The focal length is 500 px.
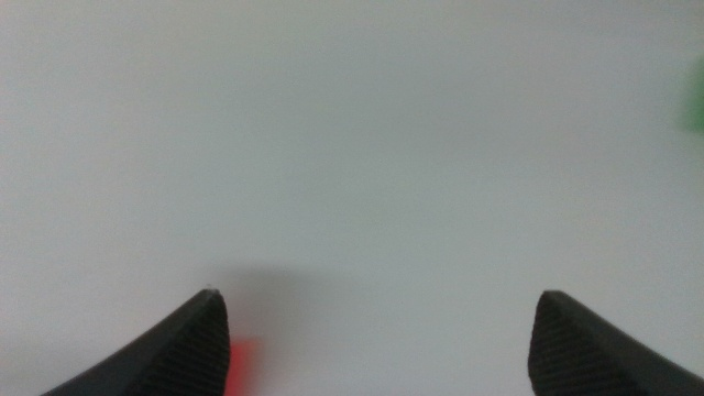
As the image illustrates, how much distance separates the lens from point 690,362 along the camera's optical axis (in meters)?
0.324

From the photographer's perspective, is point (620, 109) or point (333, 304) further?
point (620, 109)

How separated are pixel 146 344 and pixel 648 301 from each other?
0.340 m

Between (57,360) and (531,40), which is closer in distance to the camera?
(57,360)

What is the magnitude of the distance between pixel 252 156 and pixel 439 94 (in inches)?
5.41

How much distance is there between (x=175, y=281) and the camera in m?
0.323

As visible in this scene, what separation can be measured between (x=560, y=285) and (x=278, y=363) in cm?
19.1

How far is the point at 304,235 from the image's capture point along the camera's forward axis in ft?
1.084

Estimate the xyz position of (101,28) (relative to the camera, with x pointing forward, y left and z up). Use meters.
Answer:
(0.350, 0.170, 0.121)

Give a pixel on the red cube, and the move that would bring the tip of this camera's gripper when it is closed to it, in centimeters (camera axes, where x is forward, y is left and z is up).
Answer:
(241, 361), offset (19.6, 7.2, -6.9)

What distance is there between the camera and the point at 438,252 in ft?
1.085

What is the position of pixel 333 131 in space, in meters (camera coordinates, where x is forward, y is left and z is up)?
(0.343, 0.007, 0.048)

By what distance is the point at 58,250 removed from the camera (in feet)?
1.066

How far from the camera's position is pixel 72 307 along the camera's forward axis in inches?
12.58

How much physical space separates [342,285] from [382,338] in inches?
1.66

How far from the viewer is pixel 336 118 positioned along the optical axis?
34.5cm

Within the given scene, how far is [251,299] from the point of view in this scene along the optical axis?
1.057ft
